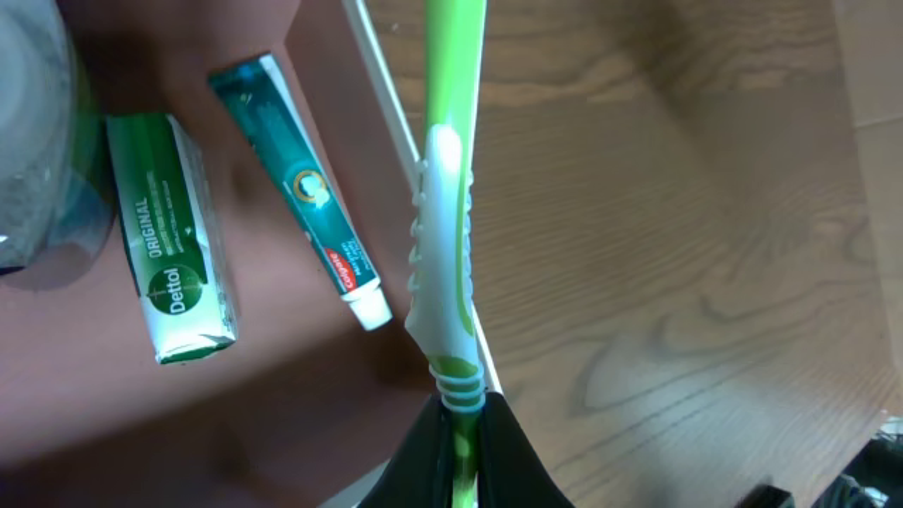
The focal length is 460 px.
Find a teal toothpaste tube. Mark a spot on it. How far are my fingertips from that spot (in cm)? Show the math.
Where the fingertips would meet: at (450, 416), depth ≈ 9.5 cm
Teal toothpaste tube: at (249, 85), depth ≈ 22.2 cm
Ahead = object depth - fingertip depth = 22.2 - 9.5 = 12.7 cm
Right of the fingertips ≈ -10.0 cm
Down from the fingertips ≈ -11.6 cm
Distance = sqrt(ahead^2 + right^2 + down^2) = sqrt(12.7^2 + (-10.0)^2 + (-11.6)^2) = 19.9 cm
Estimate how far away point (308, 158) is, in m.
0.223
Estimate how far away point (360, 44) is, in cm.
16.7
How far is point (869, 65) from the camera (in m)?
0.575
